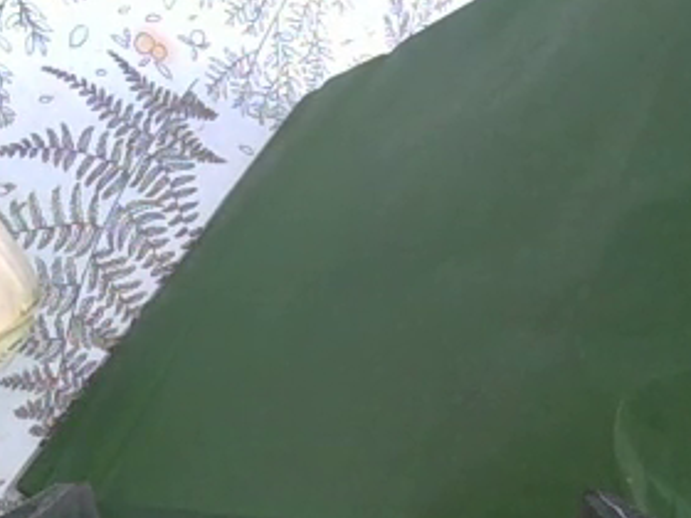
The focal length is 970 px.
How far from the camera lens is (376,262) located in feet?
0.837

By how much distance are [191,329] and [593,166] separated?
0.157 meters

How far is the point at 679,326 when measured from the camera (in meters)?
0.159

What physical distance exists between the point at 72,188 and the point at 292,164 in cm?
8.3

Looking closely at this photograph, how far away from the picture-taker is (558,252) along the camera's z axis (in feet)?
0.649

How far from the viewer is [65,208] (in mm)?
366

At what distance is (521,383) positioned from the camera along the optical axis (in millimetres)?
179

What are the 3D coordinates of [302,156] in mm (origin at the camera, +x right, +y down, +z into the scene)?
(-16, -37, 368)

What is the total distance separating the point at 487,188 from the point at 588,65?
0.038 metres

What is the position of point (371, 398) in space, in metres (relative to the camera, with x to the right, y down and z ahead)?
(0.006, 0.031, 0.213)

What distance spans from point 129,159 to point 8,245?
81 mm

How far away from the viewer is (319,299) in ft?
0.871

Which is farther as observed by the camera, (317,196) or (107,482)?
(317,196)

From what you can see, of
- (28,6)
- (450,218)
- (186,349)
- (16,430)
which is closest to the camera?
(450,218)

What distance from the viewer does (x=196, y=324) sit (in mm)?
321

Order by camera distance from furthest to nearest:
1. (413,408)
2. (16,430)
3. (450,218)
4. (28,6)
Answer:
(28,6), (16,430), (450,218), (413,408)

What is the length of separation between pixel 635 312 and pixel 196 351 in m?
0.169

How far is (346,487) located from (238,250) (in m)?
0.157

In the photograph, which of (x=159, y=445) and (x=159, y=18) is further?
(x=159, y=18)

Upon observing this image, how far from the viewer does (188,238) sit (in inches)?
15.46

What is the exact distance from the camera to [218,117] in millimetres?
411

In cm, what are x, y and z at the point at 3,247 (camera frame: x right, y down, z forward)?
(-10.9, -0.3, 31.2)

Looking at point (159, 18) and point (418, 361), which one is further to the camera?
point (159, 18)
